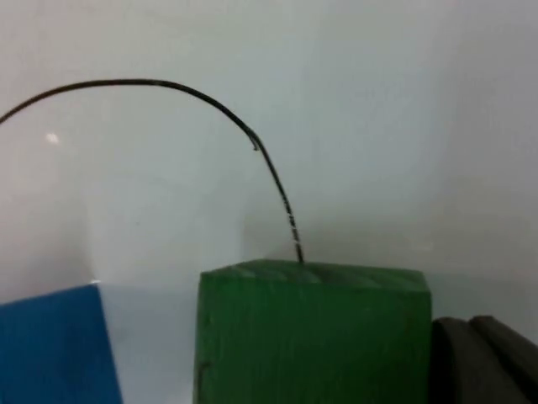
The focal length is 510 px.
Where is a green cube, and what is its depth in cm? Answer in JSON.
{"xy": [311, 337], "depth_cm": 10.7}
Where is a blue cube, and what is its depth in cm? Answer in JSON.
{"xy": [50, 348], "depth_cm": 14.4}
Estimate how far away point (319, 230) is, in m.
0.156
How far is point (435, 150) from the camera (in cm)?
14.8
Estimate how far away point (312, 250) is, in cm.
15.6
